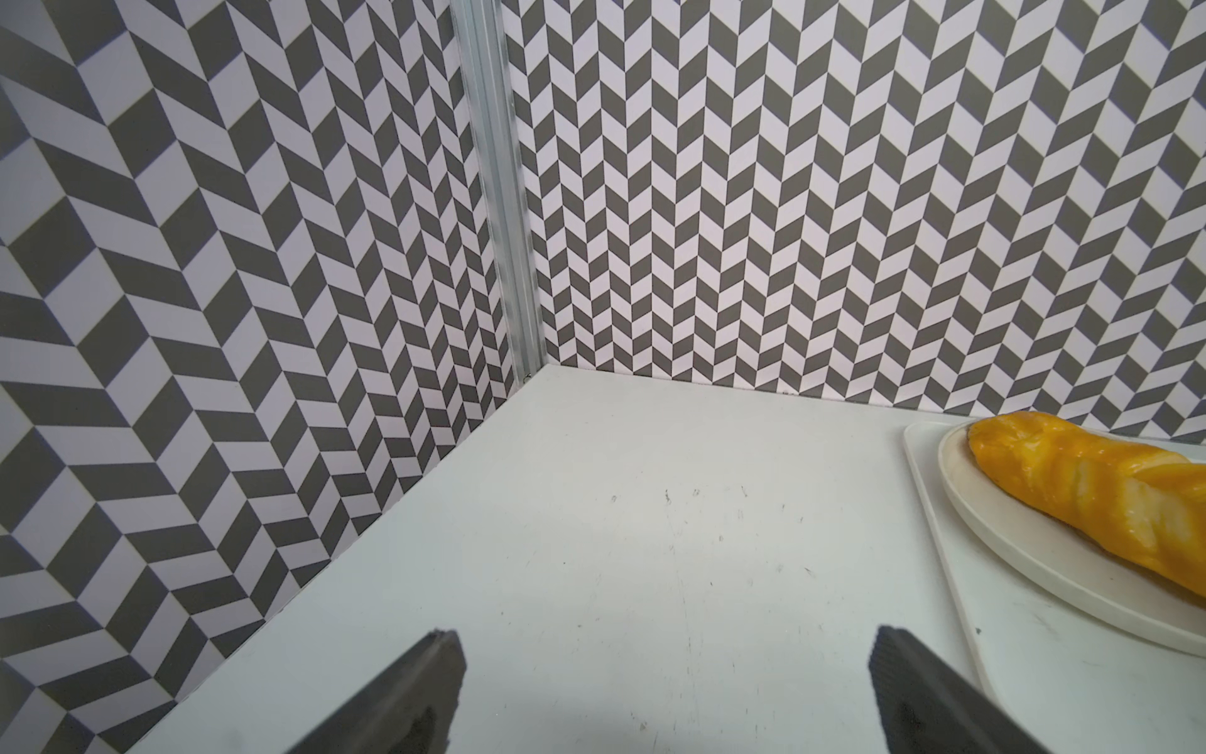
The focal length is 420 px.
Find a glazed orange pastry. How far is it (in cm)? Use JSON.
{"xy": [1070, 462], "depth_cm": 28.5}
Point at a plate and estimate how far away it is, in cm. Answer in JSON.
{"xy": [1115, 590], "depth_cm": 24.9}
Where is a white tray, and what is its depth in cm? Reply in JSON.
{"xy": [1103, 692], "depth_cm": 20.4}
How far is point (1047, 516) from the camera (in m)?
0.300
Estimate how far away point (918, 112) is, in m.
0.349
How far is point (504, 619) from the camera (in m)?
0.244
